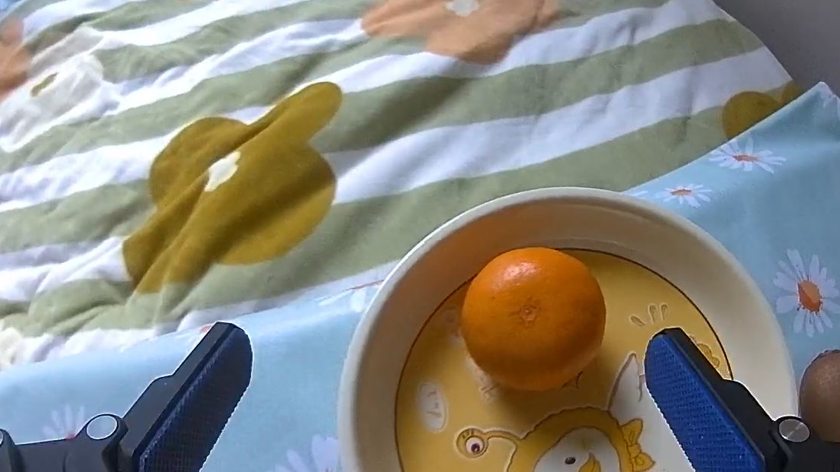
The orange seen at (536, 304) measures 5.7 centimeters across.
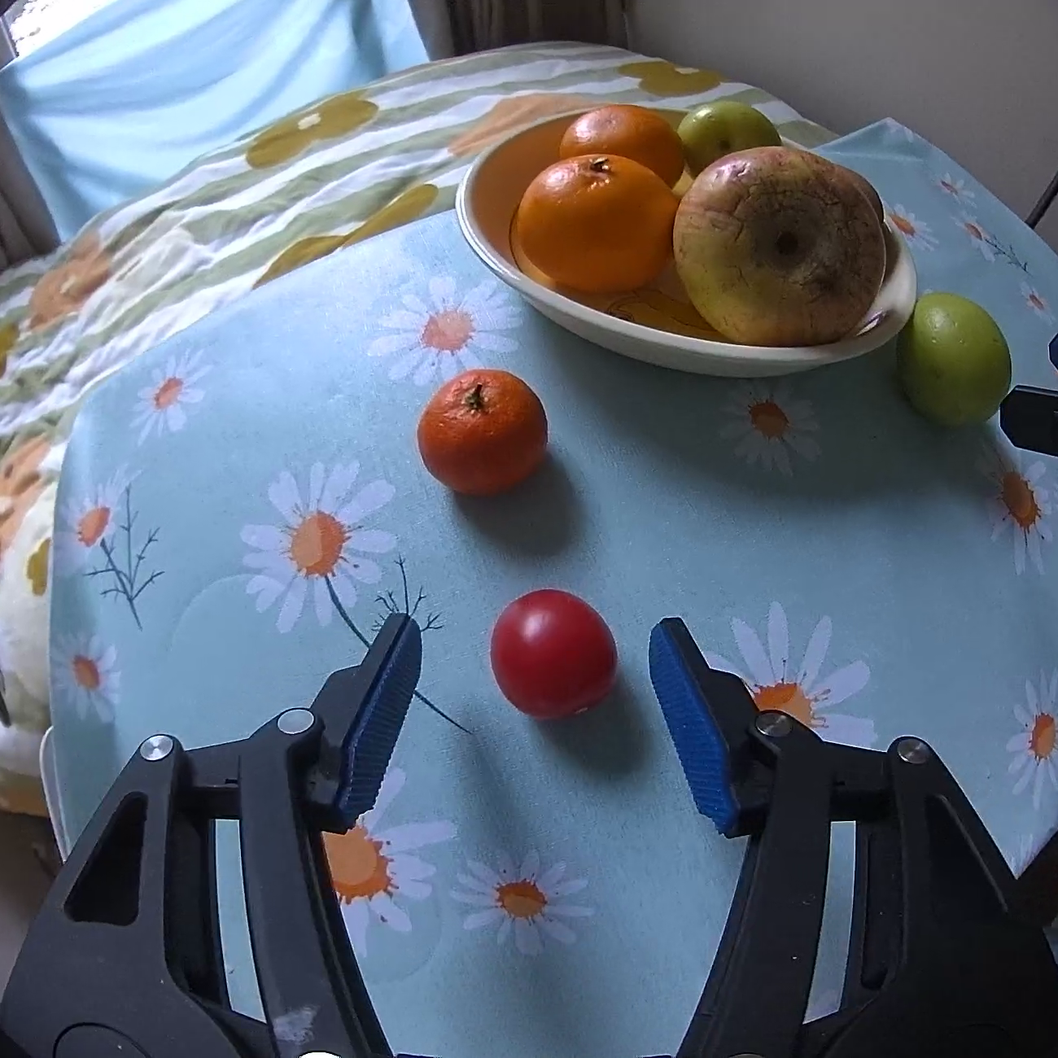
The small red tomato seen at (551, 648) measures 3.0 centimeters across.
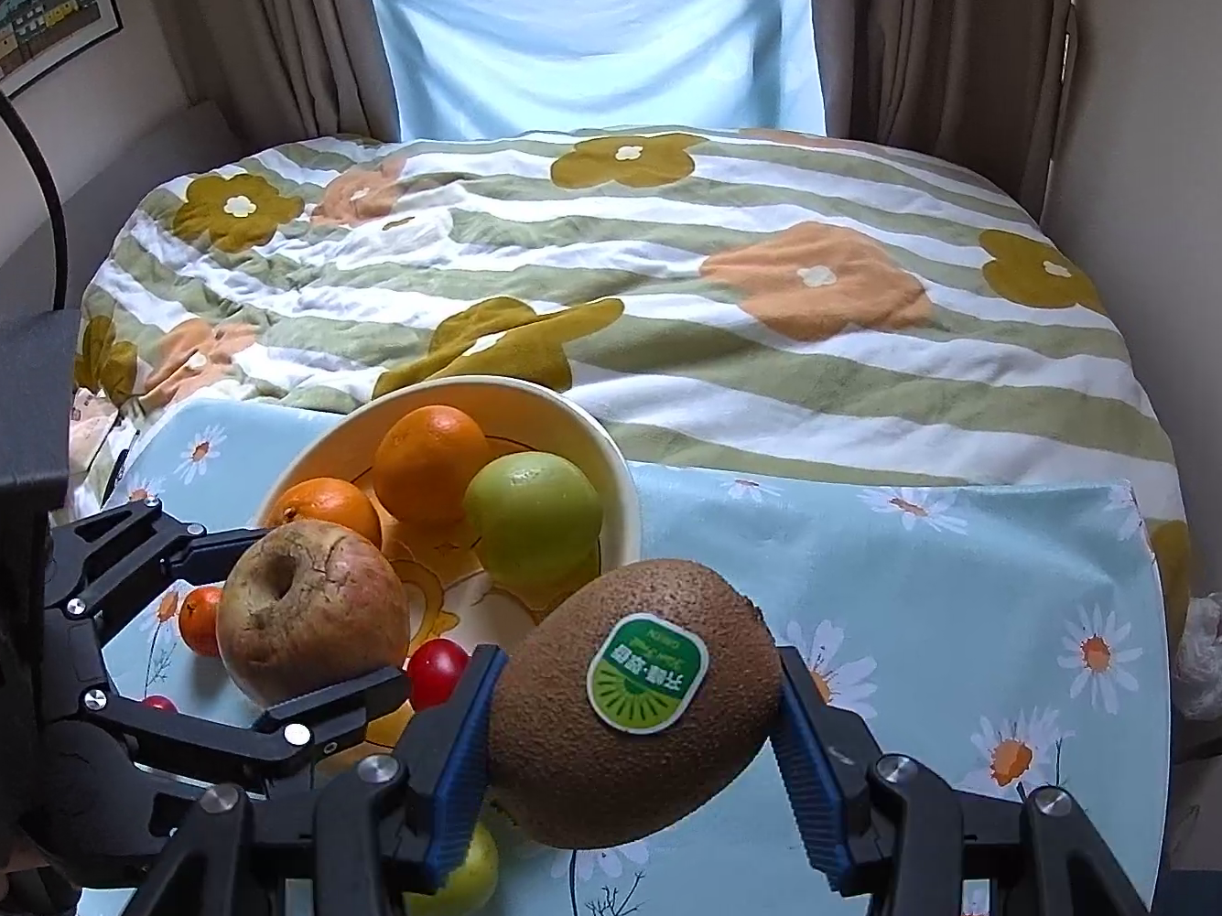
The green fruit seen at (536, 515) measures 5.0 centimeters across.
